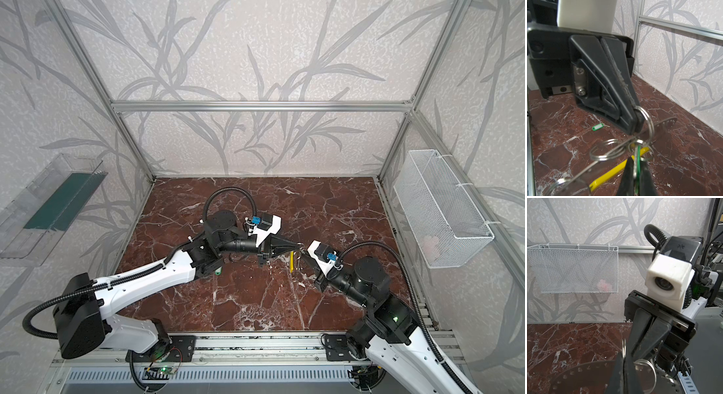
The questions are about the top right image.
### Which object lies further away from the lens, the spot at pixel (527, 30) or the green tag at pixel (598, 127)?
The green tag at pixel (598, 127).

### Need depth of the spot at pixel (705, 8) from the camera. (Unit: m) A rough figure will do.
0.49 m.

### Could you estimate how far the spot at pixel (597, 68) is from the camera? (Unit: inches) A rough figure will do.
3 in.

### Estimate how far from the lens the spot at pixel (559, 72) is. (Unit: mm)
109 mm.

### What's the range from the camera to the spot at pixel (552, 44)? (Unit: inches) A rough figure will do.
4 in.

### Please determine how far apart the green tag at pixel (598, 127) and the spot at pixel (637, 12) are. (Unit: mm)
791 mm.

